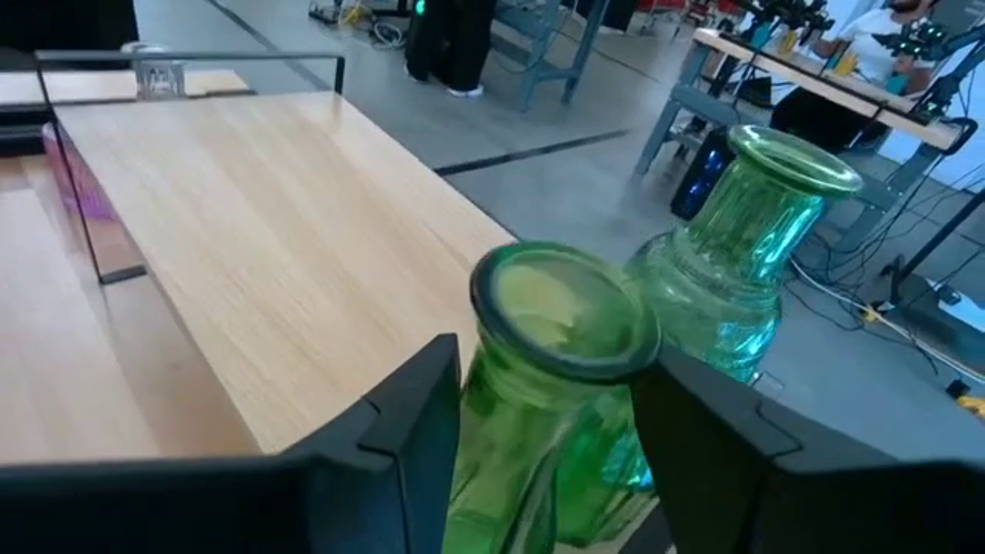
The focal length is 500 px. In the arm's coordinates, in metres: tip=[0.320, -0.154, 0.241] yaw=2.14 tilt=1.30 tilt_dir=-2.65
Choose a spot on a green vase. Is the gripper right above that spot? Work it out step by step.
Green vase: at (557, 314)
Where the gripper would land: (539, 361)
Error right in the picture ≈ -0.003 m
Error up in the picture ≈ -0.004 m
Picture right, in the arm's axes = (cos(yaw), sin(yaw)) = (cos(2.14), sin(2.14)) = (-0.539, 0.842)
Picture up, in the arm's axes = (-sin(yaw), cos(yaw)) = (-0.842, -0.539)
Move = error right * picture right + error up * picture up = -0.003 * (-0.539, 0.842) + (-0.004) * (-0.842, -0.539) = (0.005, 0.000) m
Goal = tip + move = (0.320, -0.154) + (0.005, 0.000) = (0.325, -0.154) m
Distance to move = sqrt(0.005^2 + 0.000^2) = 0.005 m
Lined up (within 0.02 m)? 0.005 < 0.02, so yes
